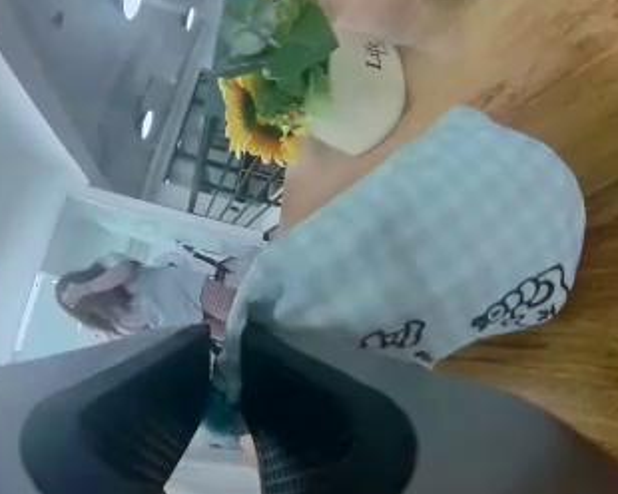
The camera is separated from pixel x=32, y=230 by 2.25 metres.
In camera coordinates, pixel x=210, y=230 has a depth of 3.09 metres.
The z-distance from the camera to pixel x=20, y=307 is 2.19 metres.
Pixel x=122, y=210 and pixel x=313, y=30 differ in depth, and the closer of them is pixel x=313, y=30.
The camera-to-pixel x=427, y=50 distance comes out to 0.23 metres.
